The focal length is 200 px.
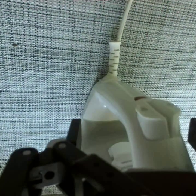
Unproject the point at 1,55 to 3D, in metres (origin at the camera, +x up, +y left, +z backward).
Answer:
(0.046, 0.104, -0.215)

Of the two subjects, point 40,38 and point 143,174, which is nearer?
point 143,174

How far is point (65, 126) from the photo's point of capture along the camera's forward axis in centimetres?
27.8

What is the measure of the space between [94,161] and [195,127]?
92 mm

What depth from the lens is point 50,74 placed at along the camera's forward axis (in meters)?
0.236

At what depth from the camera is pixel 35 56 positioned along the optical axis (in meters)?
0.222

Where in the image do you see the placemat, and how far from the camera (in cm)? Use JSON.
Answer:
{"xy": [17, 89], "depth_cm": 23.8}

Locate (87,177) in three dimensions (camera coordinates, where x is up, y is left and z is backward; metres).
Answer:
(-0.034, 0.005, -0.085)

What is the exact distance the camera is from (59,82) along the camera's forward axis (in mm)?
243

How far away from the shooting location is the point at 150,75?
261 mm

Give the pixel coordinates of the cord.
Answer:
(124, 23)

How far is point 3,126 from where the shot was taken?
0.259m

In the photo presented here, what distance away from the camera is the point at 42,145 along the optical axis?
287 millimetres

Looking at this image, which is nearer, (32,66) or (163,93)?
(32,66)

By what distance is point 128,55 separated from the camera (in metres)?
0.242

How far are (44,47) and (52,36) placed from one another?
0.016m

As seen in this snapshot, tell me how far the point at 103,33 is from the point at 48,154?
15.5 centimetres

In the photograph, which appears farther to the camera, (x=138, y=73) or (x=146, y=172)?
(x=138, y=73)

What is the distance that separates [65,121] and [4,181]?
18.6 centimetres
